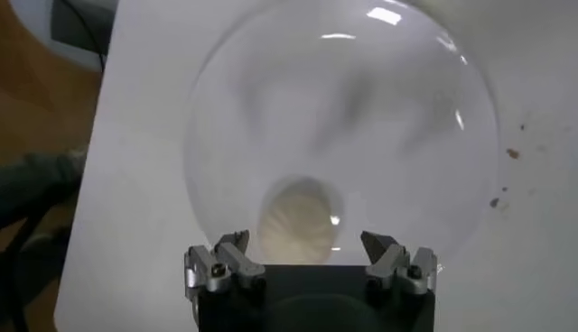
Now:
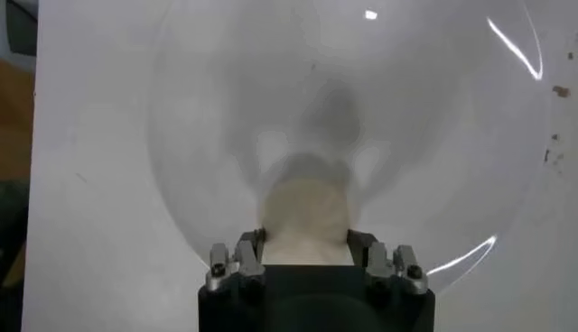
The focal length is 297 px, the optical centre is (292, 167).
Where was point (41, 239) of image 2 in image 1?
[86, 217]
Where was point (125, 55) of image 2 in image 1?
[173, 81]
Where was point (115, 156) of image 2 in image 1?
[153, 159]
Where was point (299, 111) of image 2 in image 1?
[304, 143]
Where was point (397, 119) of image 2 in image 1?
[381, 159]
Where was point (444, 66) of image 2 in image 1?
[423, 122]
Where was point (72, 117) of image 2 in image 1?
[124, 125]
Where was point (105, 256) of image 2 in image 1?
[134, 238]
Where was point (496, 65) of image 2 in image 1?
[463, 127]
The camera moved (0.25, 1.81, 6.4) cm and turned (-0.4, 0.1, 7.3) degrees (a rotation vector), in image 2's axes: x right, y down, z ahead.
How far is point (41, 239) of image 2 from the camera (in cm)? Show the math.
Match in image 1: (86, 217)
Lens distortion: small
Without the rotation = (86, 217) rotated by (0.4, -0.1, -7.3) degrees = (93, 241)
Shift in x = 93 - 41 = 52 px
Pixels from centre = 93 - 292 = -199 px
Depth = (focal length * move right - pixels from centre * move ahead) / shift = (297 * 0.25 - (-199) * 6.4) / 52 = (74.25 - (-1273.6)) / 52 = 1347.85 / 52 = 25.9 cm
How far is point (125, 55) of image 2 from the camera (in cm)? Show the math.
Match in image 1: (173, 81)
Lens distortion: small
Without the rotation = (173, 81) rotated by (0.4, -0.1, -7.3) degrees = (162, 95)
Shift in y = 95 - 55 = 40 px
Pixels from centre = 95 - 167 = -72 px
Depth = (focal length * move down - pixels from centre * move ahead) / shift = (297 * 1.81 - (-72) * 6.4) / 40 = (537.57 - (-460.8)) / 40 = 998.37 / 40 = 25.0 cm
